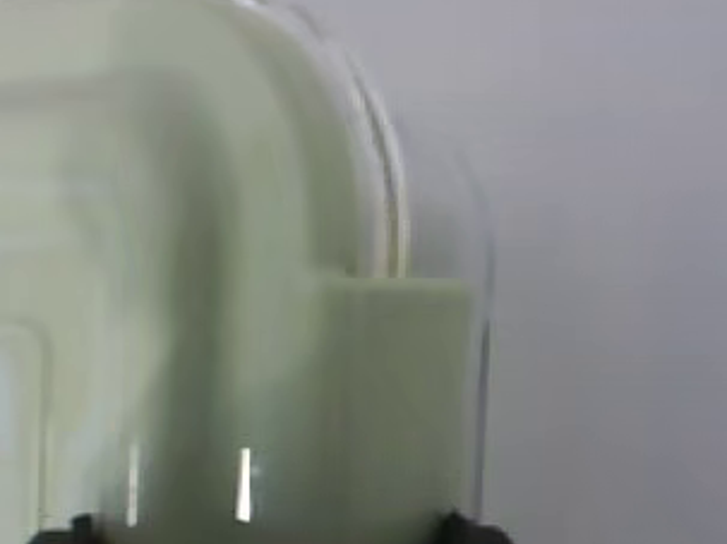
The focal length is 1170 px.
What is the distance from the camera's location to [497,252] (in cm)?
16.3

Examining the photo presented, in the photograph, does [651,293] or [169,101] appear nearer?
[169,101]

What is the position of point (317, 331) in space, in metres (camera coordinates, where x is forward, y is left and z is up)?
(0.099, 0.004, -0.005)

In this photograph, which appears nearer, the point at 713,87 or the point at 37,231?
the point at 37,231

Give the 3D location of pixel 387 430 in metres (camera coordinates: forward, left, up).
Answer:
(0.102, -0.002, -0.014)

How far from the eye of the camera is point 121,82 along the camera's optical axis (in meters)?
0.112

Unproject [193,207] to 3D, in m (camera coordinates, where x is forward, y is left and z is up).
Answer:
(0.105, 0.015, 0.006)

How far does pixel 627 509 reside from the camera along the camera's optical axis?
0.151 meters

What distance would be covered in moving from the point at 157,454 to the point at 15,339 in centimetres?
2.6

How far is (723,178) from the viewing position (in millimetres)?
145

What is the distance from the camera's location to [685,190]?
148 mm

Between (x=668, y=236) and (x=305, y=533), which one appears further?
(x=668, y=236)

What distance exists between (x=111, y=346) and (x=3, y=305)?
20 mm

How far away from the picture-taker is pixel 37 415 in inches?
4.67

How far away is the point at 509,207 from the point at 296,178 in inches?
2.60

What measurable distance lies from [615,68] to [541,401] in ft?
0.144

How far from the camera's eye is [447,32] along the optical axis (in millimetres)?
170

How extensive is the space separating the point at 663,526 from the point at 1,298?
0.084 metres

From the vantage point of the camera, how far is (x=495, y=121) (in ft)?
0.540

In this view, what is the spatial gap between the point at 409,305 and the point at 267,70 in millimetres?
25

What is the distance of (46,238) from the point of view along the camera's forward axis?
11.7 cm
